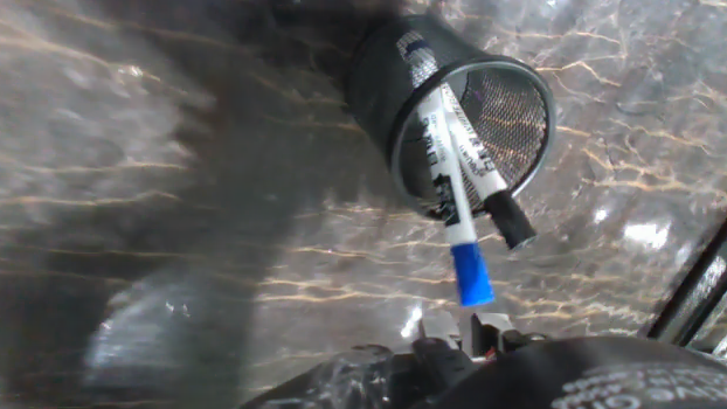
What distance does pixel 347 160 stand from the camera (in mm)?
355

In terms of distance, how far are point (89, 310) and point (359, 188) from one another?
20.2cm

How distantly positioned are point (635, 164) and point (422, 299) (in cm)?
20.5

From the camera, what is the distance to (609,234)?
0.46m

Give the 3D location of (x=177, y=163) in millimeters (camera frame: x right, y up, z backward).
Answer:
(-113, 25, -324)

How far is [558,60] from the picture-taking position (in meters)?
0.35

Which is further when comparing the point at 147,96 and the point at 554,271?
the point at 554,271

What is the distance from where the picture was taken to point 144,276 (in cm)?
36.3

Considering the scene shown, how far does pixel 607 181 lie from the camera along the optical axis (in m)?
0.43

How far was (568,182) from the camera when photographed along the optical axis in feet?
1.37

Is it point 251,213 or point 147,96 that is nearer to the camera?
point 147,96

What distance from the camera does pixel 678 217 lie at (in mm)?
475

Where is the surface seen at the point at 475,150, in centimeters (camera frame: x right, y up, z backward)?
(5.9, 2.9, -27.8)

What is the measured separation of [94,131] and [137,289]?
118mm

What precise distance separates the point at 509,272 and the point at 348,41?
0.25 m

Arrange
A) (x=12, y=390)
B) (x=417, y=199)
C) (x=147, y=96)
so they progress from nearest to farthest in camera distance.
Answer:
(x=417, y=199) < (x=147, y=96) < (x=12, y=390)

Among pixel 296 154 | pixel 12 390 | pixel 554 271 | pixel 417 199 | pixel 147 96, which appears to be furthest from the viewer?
pixel 554 271

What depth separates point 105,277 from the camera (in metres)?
0.35

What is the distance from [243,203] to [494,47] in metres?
0.19

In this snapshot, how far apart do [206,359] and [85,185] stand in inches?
6.76

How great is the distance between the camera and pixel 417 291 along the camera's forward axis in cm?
44.0

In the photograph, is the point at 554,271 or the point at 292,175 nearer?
the point at 292,175

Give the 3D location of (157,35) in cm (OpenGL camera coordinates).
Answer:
(-10.8, 8.9, -28.2)
